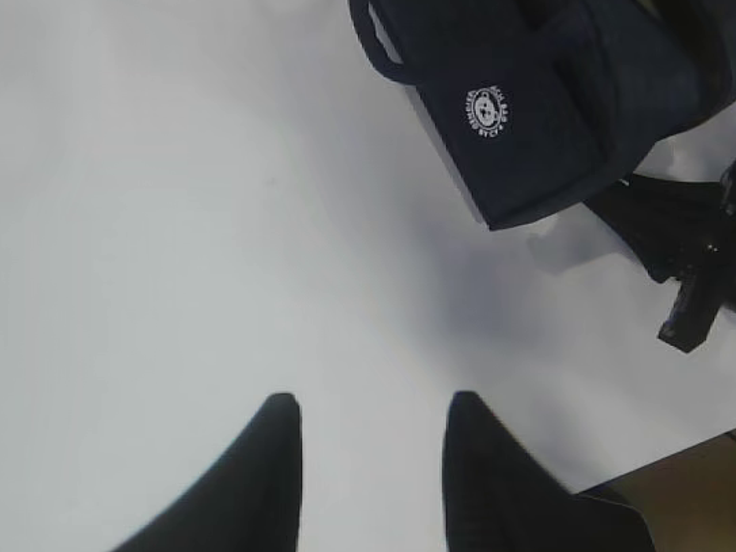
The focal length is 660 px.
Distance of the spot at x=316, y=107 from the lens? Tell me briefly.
It's roughly 19.0 inches from the lens.
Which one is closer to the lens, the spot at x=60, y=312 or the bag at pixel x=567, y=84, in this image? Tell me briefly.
I'd say the bag at pixel x=567, y=84.
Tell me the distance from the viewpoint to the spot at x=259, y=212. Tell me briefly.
It's about 18.3 inches away.
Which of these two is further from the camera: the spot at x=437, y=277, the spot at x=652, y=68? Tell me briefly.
The spot at x=437, y=277, I'd say.
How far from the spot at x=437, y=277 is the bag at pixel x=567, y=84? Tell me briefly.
Around 6.7 inches, point to point.
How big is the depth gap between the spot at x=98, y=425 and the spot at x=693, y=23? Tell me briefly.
The gap is 3.7 inches.
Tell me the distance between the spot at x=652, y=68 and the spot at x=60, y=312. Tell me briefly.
Straight line: 14.9 inches.
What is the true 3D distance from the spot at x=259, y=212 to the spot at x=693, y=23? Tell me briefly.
About 11.1 inches, straight-line.
